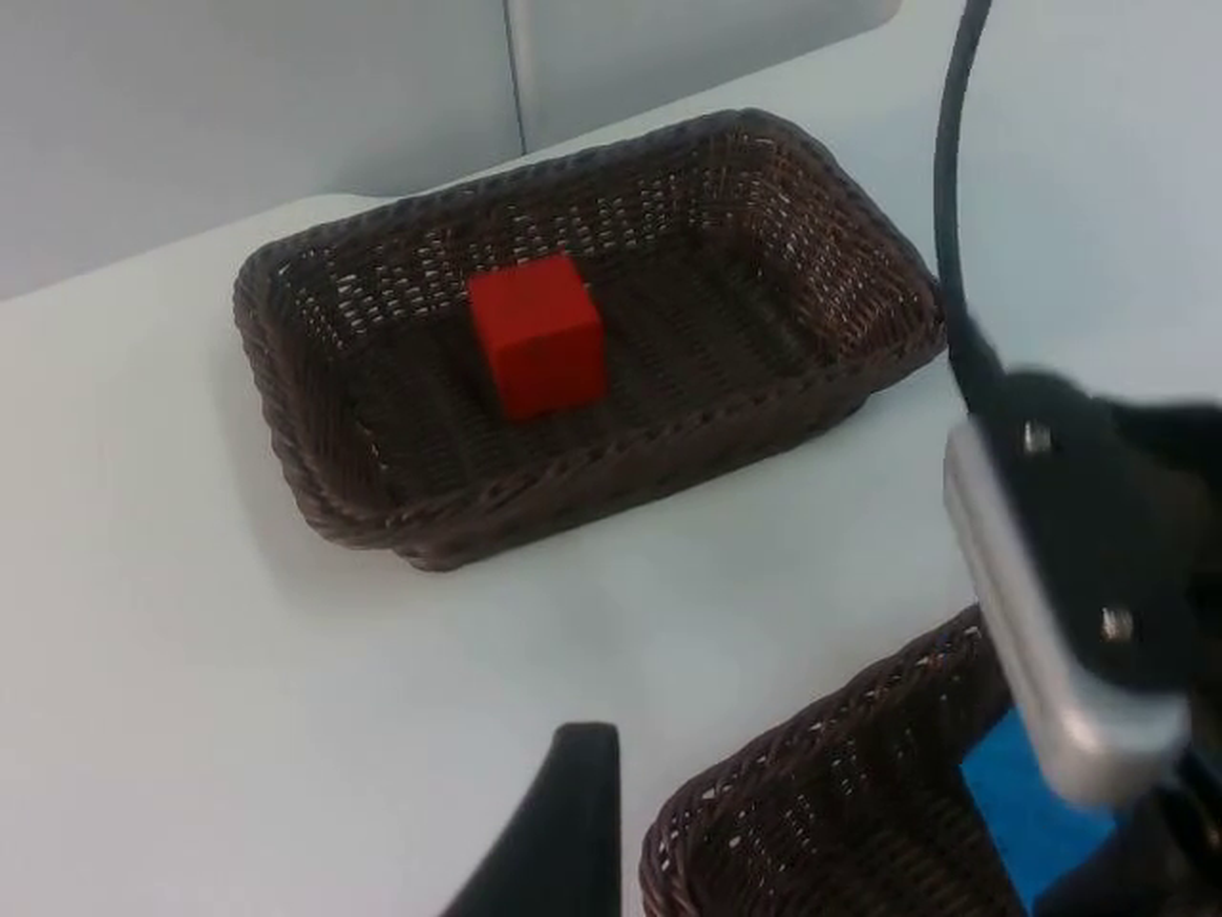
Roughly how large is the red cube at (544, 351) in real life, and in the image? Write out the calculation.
Actual size ≈ 6.8 cm
Opposite edges: (520, 265), (561, 408)
Apparent size = √((561 - 520)² + (408 - 265)²) = 149 px
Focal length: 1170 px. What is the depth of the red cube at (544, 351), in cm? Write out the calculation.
Distance from the camera = focal length · actual size / apparent size = 1170 · 6.8 / 149 = 53.4 cm
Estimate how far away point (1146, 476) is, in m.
0.244
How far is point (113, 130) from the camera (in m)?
0.600
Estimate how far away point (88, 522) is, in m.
0.541
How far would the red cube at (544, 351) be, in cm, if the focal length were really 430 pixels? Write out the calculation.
Distance from the camera = focal length · actual size / apparent size = 430 · 6.8 / 149 = 19.6 cm
